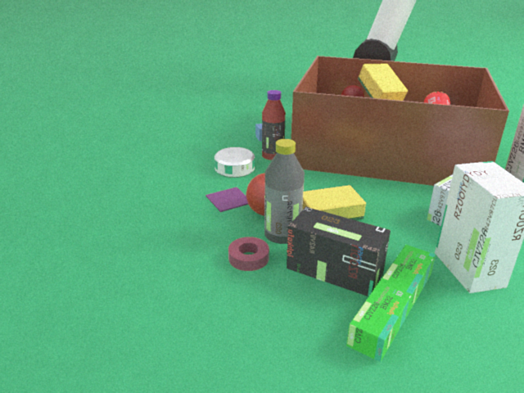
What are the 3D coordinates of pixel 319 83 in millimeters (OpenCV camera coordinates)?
(149, -290, 1238)

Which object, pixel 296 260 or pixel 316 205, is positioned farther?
pixel 316 205

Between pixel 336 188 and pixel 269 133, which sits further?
pixel 269 133

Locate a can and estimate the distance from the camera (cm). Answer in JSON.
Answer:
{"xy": [234, 162], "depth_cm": 98.5}

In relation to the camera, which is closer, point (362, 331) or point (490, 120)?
point (362, 331)

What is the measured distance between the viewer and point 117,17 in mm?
2581

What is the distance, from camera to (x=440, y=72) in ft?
3.77

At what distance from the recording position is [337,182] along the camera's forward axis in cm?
98.8

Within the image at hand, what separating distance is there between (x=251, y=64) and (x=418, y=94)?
0.77m

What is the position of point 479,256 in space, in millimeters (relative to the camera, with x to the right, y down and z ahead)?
(301, 83, 665)

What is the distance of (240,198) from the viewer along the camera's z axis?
0.92 meters

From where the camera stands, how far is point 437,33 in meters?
2.28

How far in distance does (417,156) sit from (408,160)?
0.061 feet

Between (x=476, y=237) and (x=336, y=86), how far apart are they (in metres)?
0.66

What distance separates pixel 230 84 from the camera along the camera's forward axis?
1.56 metres

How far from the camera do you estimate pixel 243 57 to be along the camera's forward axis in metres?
1.86

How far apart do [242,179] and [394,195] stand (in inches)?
12.04

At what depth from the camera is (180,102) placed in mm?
1404
